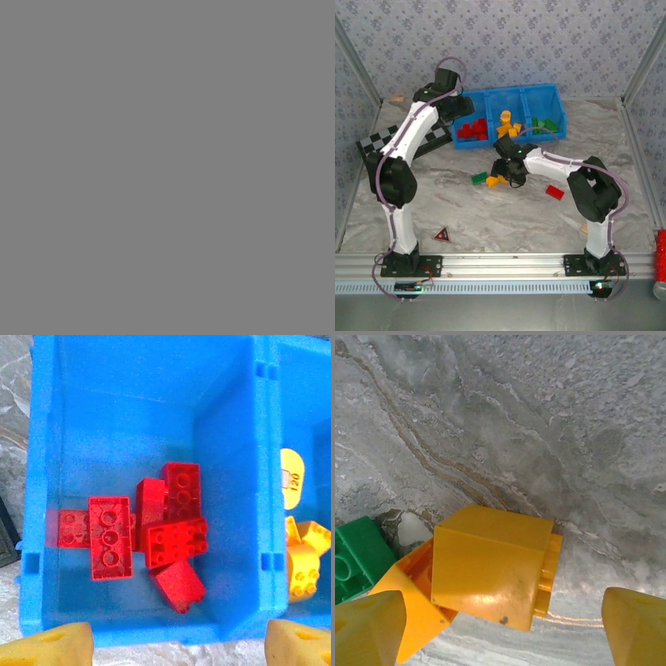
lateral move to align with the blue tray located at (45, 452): left: 74 millimeters
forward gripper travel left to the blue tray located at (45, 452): 102 millimeters
